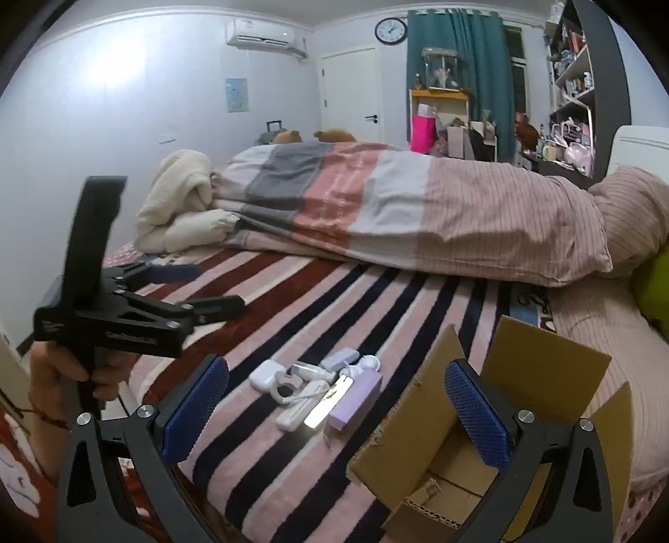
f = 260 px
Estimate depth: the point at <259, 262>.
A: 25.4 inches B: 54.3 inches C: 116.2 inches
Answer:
A: 25.4 inches
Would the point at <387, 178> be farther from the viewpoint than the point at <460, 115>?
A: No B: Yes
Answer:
A: No
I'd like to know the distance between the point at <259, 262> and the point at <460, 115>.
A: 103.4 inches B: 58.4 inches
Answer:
A: 103.4 inches
